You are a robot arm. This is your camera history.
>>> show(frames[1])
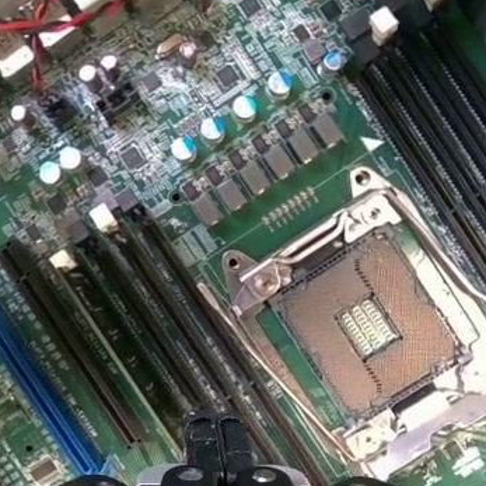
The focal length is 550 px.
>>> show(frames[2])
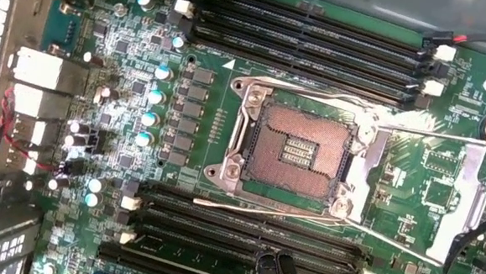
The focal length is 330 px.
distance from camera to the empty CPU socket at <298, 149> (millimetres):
202
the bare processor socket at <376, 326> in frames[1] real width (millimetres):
48
